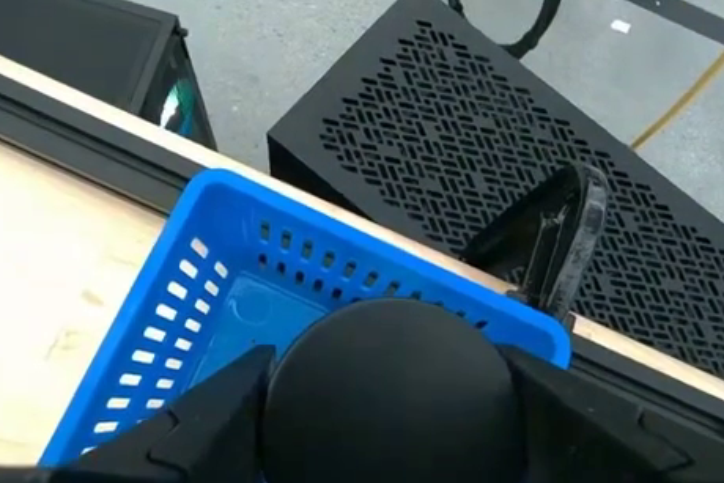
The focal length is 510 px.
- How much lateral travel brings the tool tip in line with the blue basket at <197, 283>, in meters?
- Best guess: 0.053 meters left.
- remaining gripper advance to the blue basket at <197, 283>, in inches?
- About 2.1 inches.
